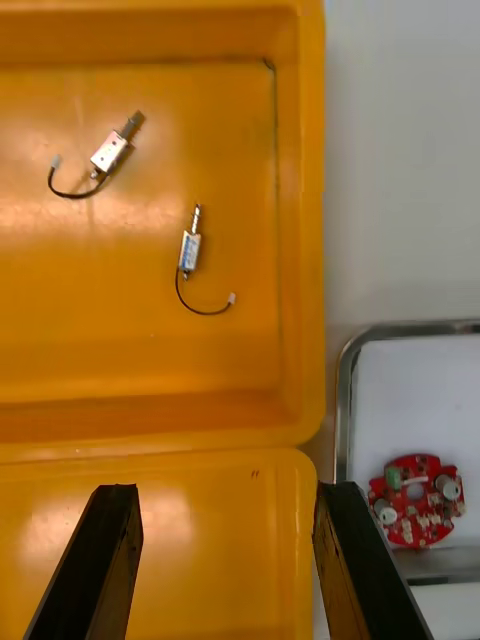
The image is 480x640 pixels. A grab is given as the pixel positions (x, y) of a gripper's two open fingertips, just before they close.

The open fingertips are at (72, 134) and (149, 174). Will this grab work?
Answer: Yes

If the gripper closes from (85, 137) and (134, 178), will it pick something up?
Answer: Yes

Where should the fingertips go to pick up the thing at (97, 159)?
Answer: [[96, 131], [137, 161]]

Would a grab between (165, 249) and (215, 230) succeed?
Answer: Yes

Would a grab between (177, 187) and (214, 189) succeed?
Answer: No

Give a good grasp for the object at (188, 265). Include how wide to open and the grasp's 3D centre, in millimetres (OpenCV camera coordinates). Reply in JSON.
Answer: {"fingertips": [[170, 237], [212, 245]], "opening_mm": 35, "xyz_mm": [-31, -56, 321]}

